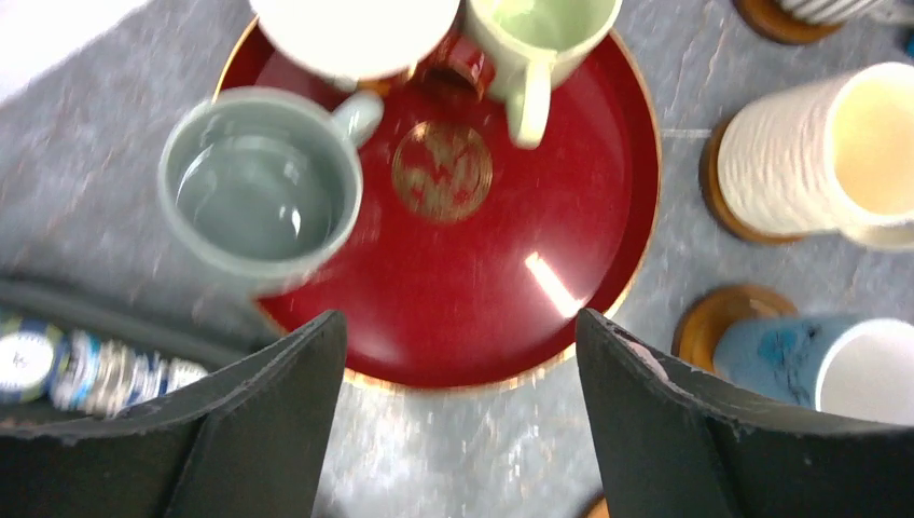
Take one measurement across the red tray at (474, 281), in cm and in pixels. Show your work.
Physical size ≈ 28.2 cm
Edge pixels: (387, 386), (601, 43)
Size in pixels = √((601 - 387)² + (386 - 43)²) = 404 px
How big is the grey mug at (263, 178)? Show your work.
Physical size ≈ 9.5 cm
Edge pixels: (204, 262), (316, 105)
Size in pixels = √((316 - 204)² + (262 - 105)²) = 193 px
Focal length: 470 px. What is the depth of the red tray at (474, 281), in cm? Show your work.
Distance from the camera = focal length · physical size / size in pixels = 470 · 28.2 / 404 = 32.8 cm
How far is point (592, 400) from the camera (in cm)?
12.6
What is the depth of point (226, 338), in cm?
30.8
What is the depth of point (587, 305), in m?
0.337
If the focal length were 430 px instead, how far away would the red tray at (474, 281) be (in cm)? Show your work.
Distance from the camera = focal length · physical size / size in pixels = 430 · 28.2 / 404 = 30.0 cm
